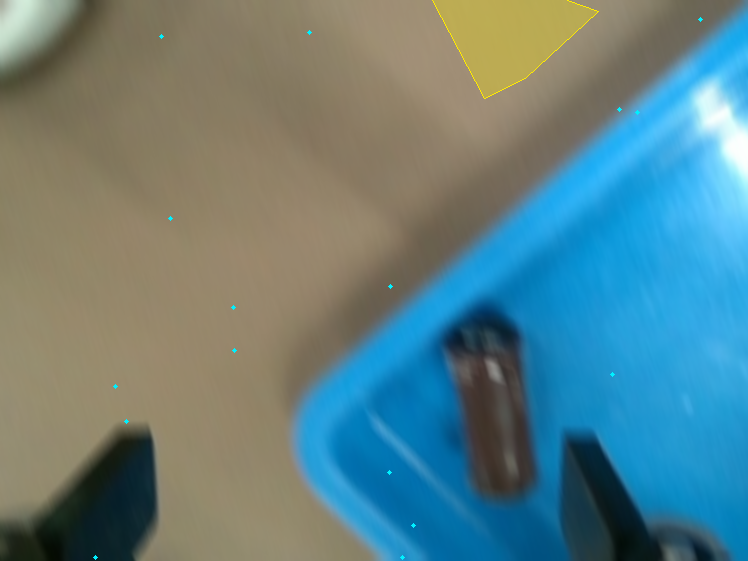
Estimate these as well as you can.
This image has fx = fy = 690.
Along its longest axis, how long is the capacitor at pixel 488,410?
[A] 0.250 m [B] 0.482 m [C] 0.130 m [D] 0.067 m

D

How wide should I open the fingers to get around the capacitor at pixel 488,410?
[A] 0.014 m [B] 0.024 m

B

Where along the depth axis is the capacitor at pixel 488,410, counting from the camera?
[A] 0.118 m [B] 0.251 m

B

